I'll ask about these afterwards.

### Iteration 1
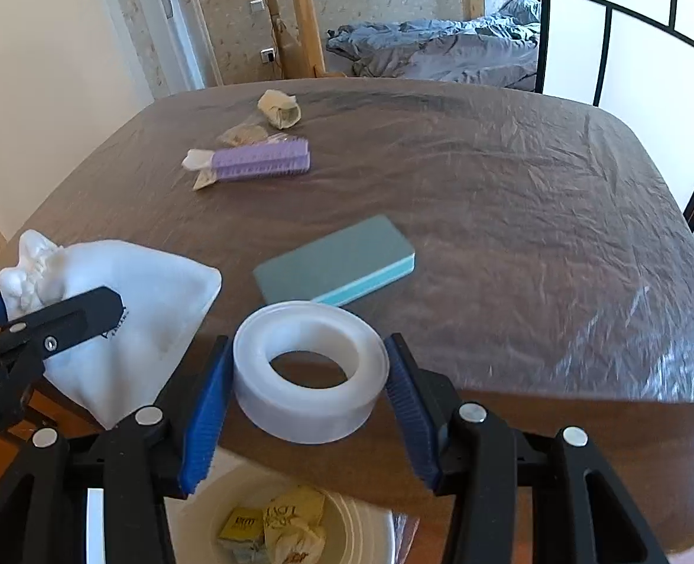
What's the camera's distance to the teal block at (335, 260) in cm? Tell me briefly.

20.6 centimeters from the camera.

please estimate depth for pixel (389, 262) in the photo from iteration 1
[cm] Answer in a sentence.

Pixel (389, 262) in the photo from iteration 1 sits about 20.4 centimeters away.


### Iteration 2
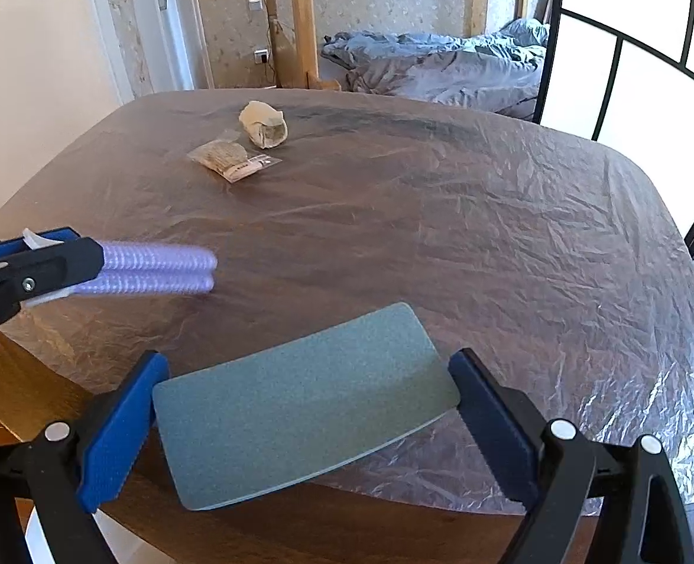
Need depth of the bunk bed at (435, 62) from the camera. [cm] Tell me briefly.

142.4 centimeters or so.

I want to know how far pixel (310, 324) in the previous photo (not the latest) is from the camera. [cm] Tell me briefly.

Around 12.8 centimeters.

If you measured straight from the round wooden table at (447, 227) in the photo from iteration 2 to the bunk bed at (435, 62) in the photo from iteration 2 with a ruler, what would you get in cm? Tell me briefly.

Around 157.7 centimeters, point to point.


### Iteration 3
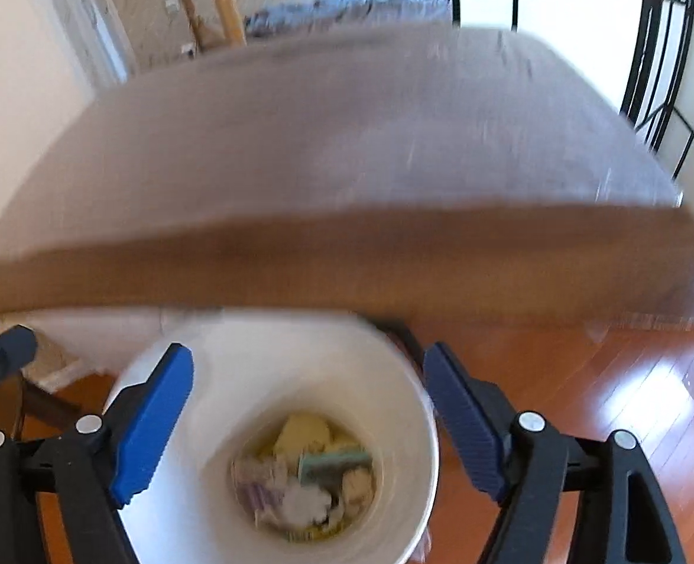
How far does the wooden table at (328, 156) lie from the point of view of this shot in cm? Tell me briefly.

About 24.5 centimeters.

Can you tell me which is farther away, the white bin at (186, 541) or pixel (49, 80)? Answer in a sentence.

That's pixel (49, 80).

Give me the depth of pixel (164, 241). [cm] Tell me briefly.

21.7 centimeters from the camera.

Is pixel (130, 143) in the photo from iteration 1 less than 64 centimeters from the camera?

Yes

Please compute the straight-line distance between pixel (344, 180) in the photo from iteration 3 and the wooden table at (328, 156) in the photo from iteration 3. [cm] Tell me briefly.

Roughly 3.0 centimeters.

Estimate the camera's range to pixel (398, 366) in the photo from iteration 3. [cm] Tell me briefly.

27.2 centimeters.

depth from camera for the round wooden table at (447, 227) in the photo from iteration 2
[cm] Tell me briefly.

23.0 centimeters, roughly.

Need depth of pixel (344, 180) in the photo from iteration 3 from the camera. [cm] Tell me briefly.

Depth: 22.8 centimeters.

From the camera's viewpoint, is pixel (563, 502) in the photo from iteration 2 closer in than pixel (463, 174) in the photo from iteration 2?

Yes

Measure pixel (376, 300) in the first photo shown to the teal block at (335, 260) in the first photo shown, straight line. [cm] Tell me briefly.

Somewhere around 3.3 centimeters.

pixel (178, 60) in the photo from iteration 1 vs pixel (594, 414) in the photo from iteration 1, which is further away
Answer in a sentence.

Pixel (178, 60) in the photo from iteration 1 lies farther out.

